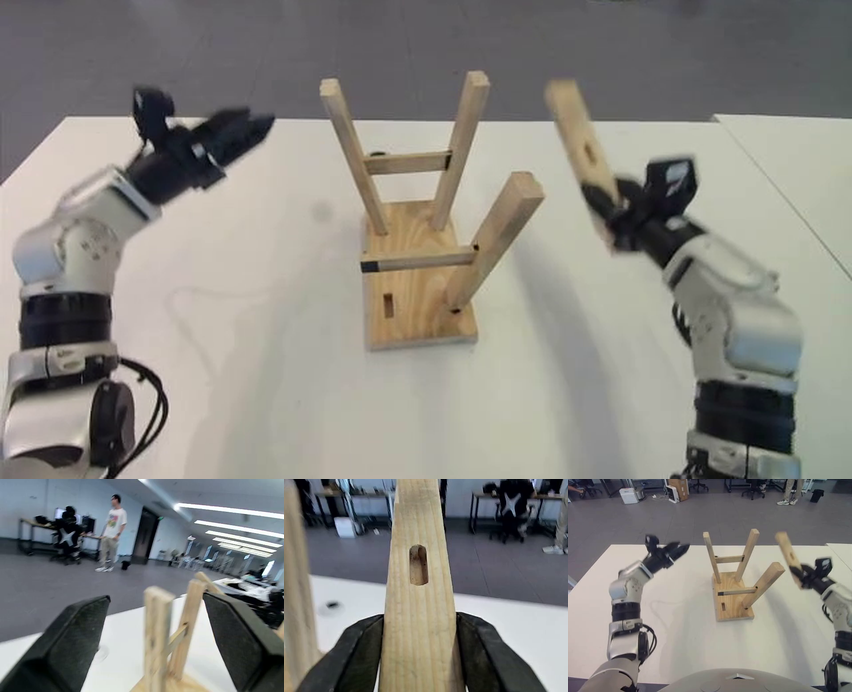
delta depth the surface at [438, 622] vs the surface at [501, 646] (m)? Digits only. 0.029
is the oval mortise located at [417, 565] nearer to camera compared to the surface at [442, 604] no
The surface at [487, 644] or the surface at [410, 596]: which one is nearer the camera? surface at [487, 644]
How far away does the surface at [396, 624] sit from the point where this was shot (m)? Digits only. 0.090
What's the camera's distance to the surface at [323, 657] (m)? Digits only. 0.058
